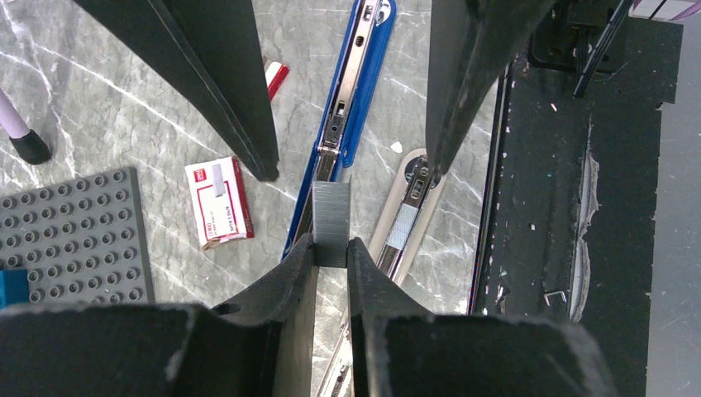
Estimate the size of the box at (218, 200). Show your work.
Physical size ≈ 6.4 cm
Edges: (210, 161), (227, 241)
Apparent size = √((227 - 210)² + (241 - 161)²) = 82 px
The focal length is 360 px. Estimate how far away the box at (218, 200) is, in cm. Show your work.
Distance from the camera = focal length · physical size / apparent size = 360 · 6.4 / 82 = 28.1 cm
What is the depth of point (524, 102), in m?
0.28
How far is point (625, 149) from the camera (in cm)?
27.0
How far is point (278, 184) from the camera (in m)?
0.29
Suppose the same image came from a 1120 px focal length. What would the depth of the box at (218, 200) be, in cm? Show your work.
Distance from the camera = focal length · physical size / apparent size = 1120 · 6.4 / 82 = 87.4 cm
